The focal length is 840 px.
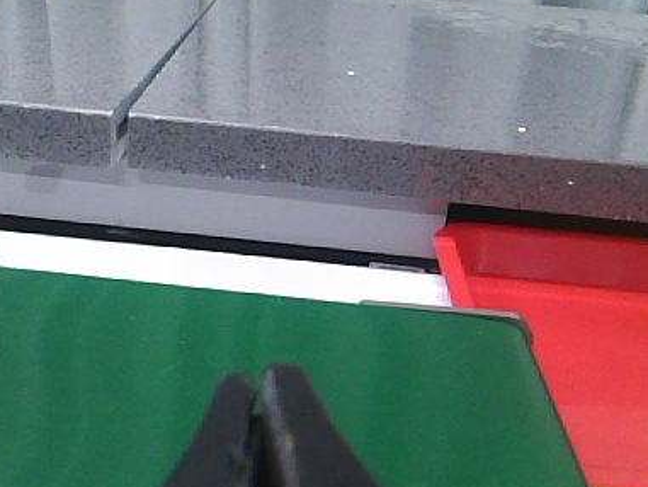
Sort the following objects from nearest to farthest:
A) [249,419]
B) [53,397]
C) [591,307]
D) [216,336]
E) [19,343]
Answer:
1. [249,419]
2. [53,397]
3. [19,343]
4. [216,336]
5. [591,307]

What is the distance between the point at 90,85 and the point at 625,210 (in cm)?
36.2

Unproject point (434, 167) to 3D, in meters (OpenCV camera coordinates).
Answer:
(0.070, -0.048, 0.537)

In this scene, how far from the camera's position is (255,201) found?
1.849ft

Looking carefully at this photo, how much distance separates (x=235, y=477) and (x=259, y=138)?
455 millimetres

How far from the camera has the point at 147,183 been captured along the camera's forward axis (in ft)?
1.823

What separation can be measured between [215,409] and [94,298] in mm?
284

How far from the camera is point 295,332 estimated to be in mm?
364

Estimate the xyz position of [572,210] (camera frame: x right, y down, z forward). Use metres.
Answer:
(0.156, -0.021, 0.547)

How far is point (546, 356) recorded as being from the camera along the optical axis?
50.0 centimetres

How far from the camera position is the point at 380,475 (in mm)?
291

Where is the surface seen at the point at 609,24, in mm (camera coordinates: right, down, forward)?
(336, -260, 1020)

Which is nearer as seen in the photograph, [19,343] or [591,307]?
[19,343]

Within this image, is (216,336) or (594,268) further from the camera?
(594,268)

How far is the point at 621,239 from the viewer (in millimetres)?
568

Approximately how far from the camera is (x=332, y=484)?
0.275 feet

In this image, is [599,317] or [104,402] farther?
[599,317]

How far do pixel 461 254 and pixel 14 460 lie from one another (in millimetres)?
358

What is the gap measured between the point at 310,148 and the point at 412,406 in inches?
9.48

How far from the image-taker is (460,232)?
563 mm

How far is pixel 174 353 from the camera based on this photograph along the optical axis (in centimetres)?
34.0

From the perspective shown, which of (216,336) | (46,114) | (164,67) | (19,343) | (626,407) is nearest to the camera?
(19,343)

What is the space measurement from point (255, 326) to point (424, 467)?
102mm
